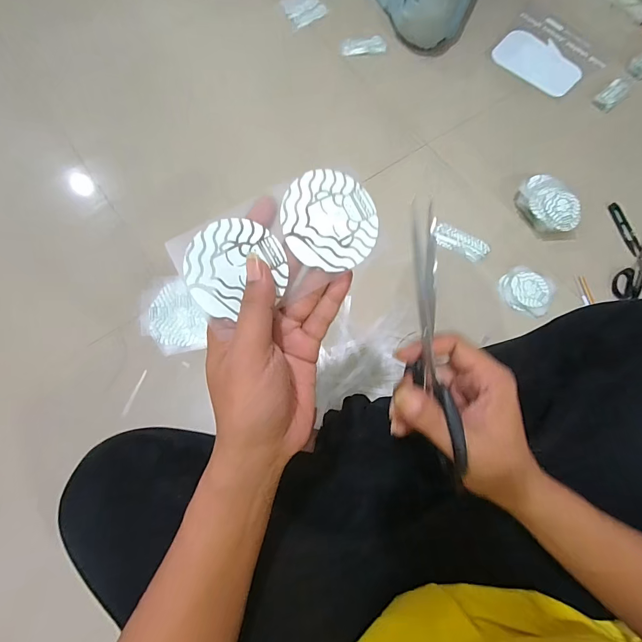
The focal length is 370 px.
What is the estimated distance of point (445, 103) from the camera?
82.2cm

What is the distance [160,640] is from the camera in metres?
0.261

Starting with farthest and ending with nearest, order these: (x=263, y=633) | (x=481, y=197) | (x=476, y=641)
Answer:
(x=481, y=197)
(x=263, y=633)
(x=476, y=641)

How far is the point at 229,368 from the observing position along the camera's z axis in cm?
23.2

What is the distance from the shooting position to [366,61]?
859 millimetres

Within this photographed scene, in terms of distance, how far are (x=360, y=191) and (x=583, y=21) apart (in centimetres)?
119.4

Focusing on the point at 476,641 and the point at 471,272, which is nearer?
the point at 476,641

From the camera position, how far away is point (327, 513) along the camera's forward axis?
1.542ft

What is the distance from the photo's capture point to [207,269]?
0.808 feet

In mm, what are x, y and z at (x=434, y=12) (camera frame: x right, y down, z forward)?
(242, -653, 778)

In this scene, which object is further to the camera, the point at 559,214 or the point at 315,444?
the point at 559,214

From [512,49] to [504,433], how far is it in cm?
100.8

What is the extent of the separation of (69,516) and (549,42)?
1291 millimetres

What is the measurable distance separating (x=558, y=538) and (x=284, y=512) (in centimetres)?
29.5

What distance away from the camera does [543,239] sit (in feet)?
2.390

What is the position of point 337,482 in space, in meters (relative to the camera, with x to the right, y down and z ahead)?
(0.022, 0.211, 0.487)

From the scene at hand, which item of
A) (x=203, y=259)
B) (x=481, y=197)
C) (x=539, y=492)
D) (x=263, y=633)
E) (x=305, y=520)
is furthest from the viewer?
(x=481, y=197)

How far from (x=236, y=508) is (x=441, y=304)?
1.719 ft

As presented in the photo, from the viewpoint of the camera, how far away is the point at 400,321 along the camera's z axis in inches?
25.82

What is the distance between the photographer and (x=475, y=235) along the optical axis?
0.707 metres

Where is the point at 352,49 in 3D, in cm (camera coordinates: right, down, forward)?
(7.3, -62.8, 85.4)

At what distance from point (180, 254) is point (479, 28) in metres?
1.035

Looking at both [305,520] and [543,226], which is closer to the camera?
[305,520]
